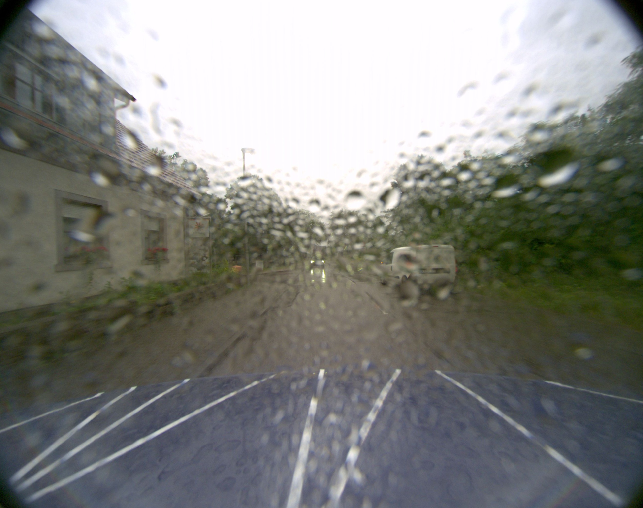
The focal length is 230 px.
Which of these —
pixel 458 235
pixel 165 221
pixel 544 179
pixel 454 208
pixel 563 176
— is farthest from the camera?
pixel 454 208

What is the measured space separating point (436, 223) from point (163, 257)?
17.2 metres

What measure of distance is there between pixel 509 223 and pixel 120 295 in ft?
43.1

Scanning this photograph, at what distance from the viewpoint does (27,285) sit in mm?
4580

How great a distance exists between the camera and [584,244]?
614 cm

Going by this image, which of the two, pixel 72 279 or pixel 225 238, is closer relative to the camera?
pixel 72 279

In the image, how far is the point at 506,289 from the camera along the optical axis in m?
7.02

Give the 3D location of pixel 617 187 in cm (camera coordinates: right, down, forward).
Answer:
(665, -157, 509)

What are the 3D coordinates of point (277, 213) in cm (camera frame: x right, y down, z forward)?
(-862, -830, 4330)

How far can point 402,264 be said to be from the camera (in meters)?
8.63

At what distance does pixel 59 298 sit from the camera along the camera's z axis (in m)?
5.15

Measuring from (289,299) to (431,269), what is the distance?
5.26m

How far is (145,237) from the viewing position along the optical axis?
25.9 ft

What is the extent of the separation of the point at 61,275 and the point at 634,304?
11.8 metres

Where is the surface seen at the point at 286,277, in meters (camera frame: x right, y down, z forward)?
(-2.64, 1.55, 16.68)

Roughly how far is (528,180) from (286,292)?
30.8 ft

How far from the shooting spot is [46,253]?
490 cm

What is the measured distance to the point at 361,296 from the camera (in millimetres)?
8379

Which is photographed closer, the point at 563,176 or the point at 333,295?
the point at 563,176

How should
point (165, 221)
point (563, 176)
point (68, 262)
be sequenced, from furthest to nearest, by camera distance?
point (165, 221), point (563, 176), point (68, 262)

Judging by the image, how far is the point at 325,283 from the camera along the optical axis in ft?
40.9

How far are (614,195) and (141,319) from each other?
10816 mm

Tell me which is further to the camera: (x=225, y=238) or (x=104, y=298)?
(x=225, y=238)
